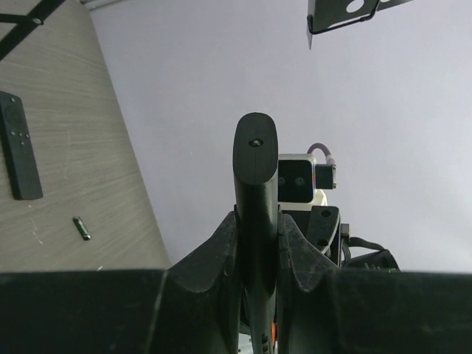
[request] What is the maximum extent of the slim matte-black remote control?
[a] 632 mm
[b] 308 mm
[c] 150 mm
[reply] [c]
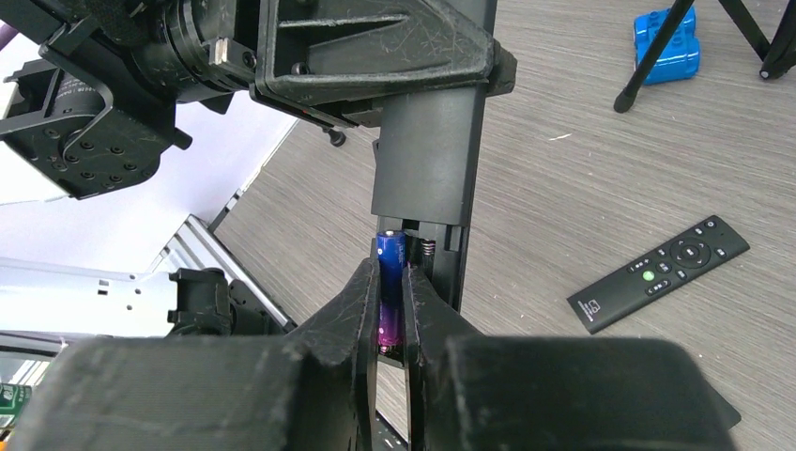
[request] What is the maximum extent of the remote control @ [709, 244]?
[a] 149 mm
[b] 253 mm
[c] 428 mm
[reply] [a]
